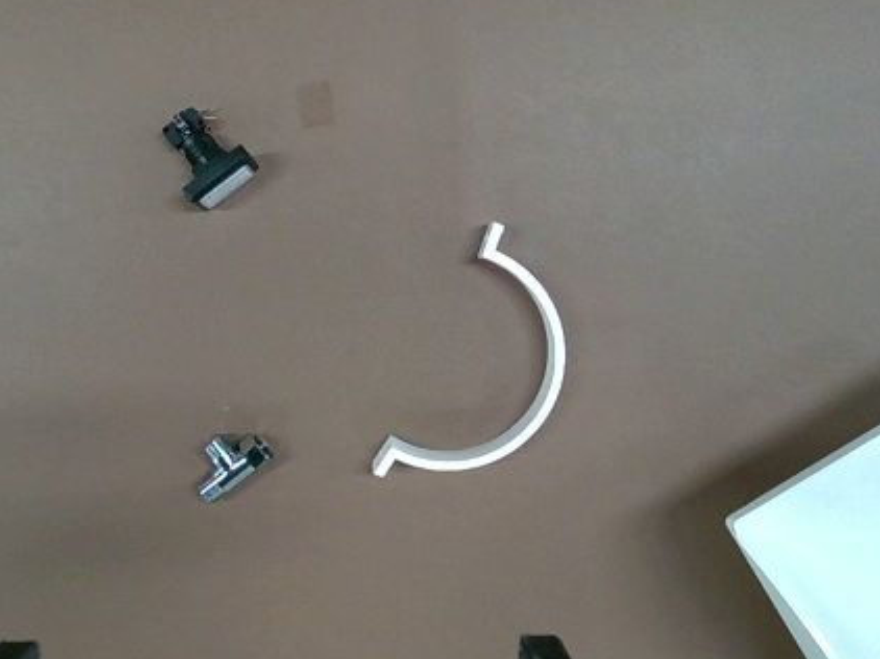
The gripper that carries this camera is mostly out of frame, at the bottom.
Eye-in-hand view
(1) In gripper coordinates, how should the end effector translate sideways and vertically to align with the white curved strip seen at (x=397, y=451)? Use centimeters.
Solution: right by 5.3 cm, then down by 4.3 cm
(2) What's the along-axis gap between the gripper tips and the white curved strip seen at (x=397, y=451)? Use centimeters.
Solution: 40.1 cm
